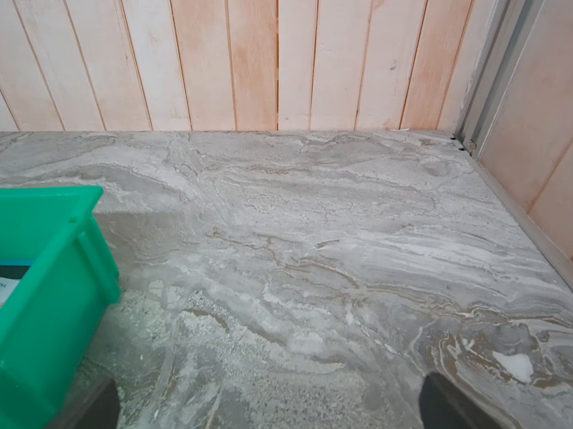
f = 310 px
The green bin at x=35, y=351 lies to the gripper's left.
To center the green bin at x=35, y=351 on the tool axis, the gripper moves 4.8 in to the left and 1.7 in down.
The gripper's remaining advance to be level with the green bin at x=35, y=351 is 2.0 in.
